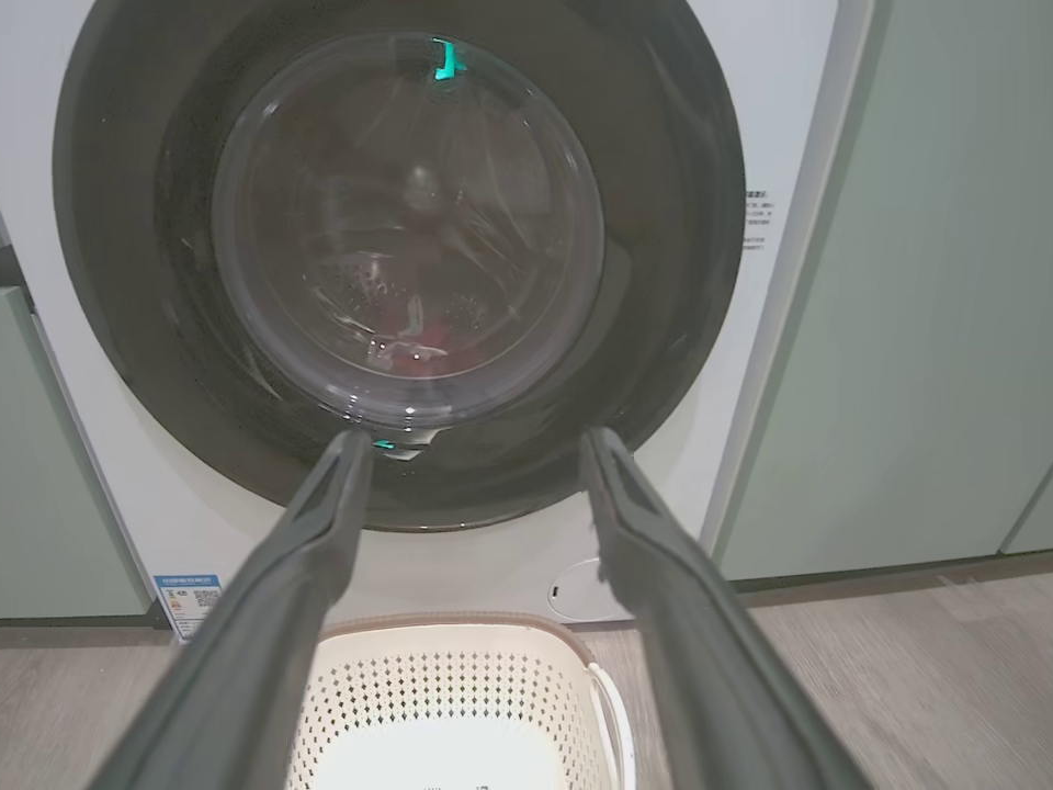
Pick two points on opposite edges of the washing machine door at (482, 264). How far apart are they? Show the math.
True span ≈ 47.4 cm
Edge pixels: (69, 264), (737, 264)
Span in pixels = 737 - 69 = 668 px
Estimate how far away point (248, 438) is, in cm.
45.6
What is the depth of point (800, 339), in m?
0.49
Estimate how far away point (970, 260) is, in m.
0.47
